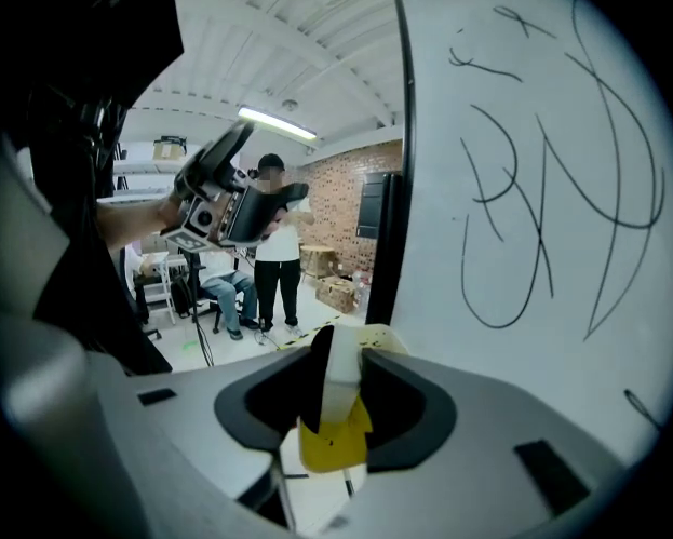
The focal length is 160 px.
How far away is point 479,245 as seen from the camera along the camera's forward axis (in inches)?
2.99

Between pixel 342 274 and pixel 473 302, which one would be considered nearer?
pixel 473 302

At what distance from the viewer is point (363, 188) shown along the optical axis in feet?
5.29

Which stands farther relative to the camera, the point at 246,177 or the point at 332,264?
the point at 332,264

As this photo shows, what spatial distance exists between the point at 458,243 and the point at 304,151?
3934mm

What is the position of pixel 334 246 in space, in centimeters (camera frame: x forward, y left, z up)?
(285.9, 3.9, 40.1)

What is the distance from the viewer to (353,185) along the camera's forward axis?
2.45 metres

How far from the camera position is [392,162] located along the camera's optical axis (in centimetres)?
198.5

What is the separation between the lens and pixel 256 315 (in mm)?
1632

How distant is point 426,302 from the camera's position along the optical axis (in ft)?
0.41

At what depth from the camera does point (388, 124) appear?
1847mm

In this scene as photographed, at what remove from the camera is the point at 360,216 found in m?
1.66

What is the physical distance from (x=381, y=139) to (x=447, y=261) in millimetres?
2753

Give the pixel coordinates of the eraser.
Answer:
(337,374)

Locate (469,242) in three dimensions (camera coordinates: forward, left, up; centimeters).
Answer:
(8.2, -8.0, 1.6)

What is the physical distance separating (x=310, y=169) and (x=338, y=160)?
0.77 metres

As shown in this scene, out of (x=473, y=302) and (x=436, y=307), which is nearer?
(x=473, y=302)

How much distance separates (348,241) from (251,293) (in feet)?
5.53
